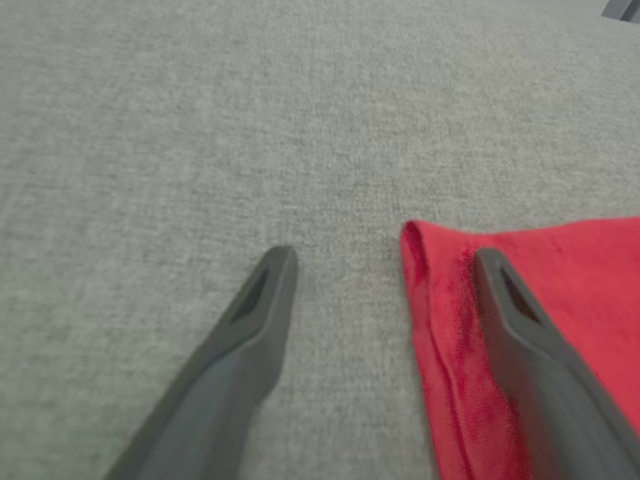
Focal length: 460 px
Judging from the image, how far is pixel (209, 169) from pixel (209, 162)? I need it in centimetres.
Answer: 0.2 centimetres.
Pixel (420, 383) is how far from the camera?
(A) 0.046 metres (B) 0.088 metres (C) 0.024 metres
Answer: (B)
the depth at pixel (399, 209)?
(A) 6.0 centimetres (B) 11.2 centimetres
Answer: (B)
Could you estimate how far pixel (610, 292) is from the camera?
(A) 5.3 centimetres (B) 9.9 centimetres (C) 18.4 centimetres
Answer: (B)
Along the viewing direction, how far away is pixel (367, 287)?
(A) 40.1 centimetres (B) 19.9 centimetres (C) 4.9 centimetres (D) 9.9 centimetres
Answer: (D)
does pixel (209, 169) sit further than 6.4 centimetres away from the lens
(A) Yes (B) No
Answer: (A)
